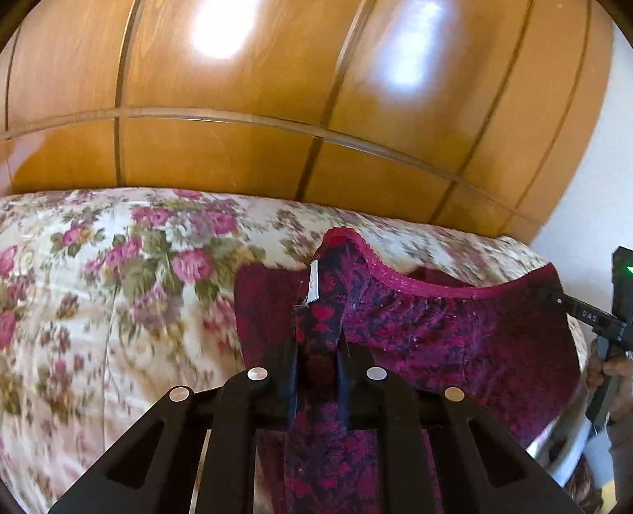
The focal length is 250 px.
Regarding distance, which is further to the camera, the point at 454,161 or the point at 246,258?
the point at 454,161

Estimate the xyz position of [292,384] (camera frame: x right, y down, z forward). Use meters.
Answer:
(-0.008, 0.040, 0.073)

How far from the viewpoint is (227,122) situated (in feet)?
1.280

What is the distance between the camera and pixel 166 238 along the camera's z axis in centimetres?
30.2

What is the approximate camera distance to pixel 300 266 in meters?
0.351

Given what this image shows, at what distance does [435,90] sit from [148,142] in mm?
582

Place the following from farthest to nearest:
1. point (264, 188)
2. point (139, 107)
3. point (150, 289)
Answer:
point (264, 188), point (139, 107), point (150, 289)

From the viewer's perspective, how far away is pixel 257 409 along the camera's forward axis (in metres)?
0.064

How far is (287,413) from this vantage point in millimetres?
64

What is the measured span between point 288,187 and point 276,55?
272 mm

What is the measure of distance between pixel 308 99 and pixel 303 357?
0.440 m

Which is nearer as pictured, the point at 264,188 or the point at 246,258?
the point at 246,258

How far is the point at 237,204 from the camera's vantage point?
1.395 feet

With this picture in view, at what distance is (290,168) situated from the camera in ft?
1.589

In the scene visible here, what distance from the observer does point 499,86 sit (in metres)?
0.394

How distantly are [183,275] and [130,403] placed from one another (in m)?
0.165

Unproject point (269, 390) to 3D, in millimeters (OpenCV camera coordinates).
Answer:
(-15, 42, 70)
